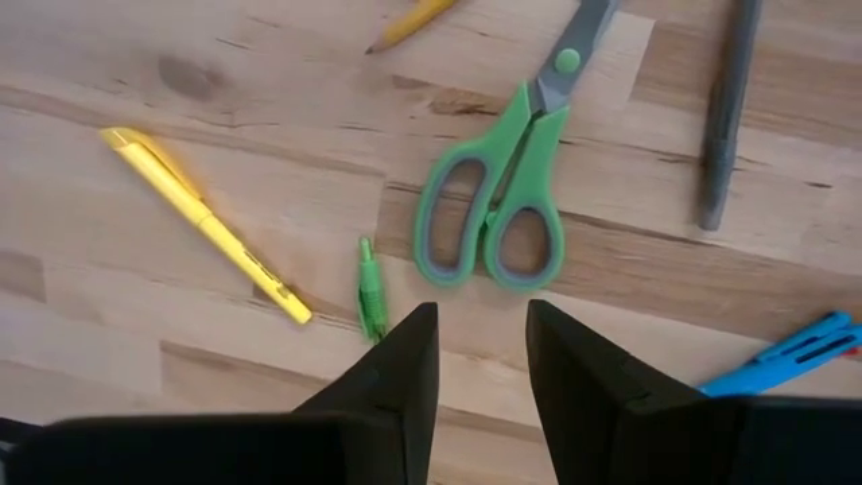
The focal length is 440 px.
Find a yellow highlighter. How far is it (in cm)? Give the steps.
Position in the image: (204, 221)
Edges: (114, 126), (311, 316)
Apparent size = sqrt((311 - 114)**2 + (316 - 126)**2) = 274 px
True size ~ 13.6 cm
Depth = focal length * true size / apparent size = 440 * 13.6 / 274 = 21.8 cm
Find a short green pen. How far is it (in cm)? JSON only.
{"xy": [369, 288], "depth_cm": 22.8}
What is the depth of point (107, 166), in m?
0.23
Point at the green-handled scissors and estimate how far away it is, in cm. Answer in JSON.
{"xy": [501, 202], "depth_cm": 20.5}
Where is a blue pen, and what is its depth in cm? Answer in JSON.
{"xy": [789, 356], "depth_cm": 22.0}
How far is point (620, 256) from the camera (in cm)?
21.8
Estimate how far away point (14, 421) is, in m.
0.30
